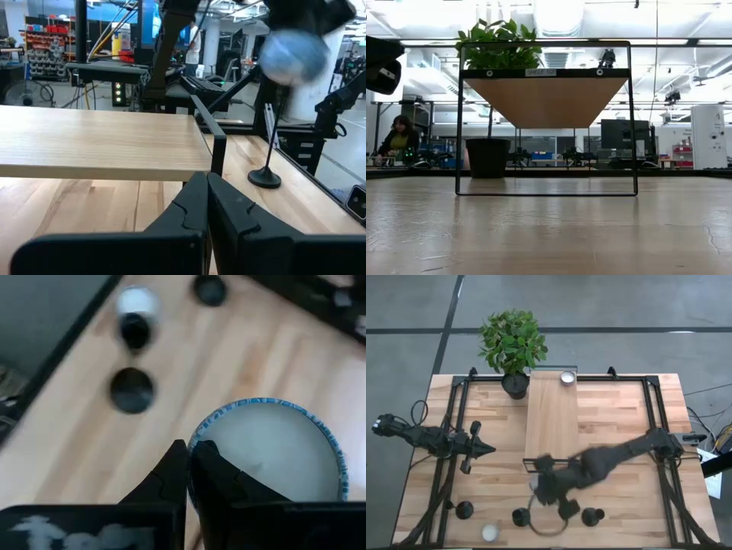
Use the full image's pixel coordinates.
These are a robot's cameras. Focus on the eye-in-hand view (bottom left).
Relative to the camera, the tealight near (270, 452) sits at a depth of 11.7 centimeters.
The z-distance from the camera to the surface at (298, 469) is 11.6 centimeters.
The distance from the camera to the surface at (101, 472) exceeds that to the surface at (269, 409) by 20.2 centimeters.
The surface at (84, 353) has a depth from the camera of 34.9 centimeters.
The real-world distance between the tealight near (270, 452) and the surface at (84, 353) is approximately 31.2 centimeters.
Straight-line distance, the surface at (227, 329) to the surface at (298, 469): 33.6 centimeters.
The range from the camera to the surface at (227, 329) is 41.1 centimeters.
